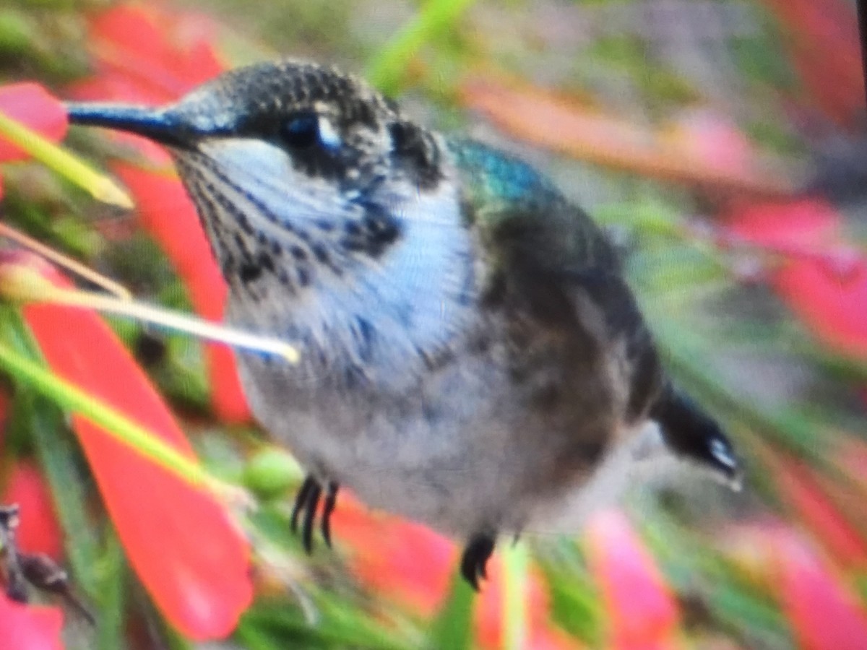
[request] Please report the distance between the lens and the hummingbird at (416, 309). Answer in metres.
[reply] 0.169
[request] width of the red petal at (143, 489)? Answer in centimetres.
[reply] 0.9
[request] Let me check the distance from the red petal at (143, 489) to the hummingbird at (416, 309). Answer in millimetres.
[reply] 29
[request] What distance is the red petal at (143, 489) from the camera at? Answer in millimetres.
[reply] 164
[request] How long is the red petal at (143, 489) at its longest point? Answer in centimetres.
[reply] 3.5
